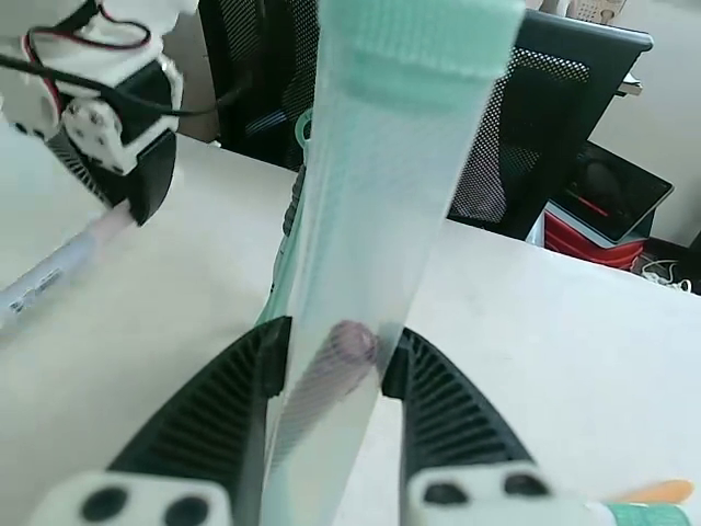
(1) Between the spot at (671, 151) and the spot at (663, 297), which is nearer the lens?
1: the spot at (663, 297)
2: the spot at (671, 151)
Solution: 1
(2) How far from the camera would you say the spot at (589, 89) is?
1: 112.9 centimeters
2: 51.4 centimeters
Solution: 2
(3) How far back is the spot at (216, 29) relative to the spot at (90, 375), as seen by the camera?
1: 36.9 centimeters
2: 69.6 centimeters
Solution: 1
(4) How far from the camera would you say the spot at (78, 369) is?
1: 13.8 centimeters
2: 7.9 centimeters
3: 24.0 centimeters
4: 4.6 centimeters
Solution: 3
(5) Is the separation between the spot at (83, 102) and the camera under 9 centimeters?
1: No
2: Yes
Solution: 1
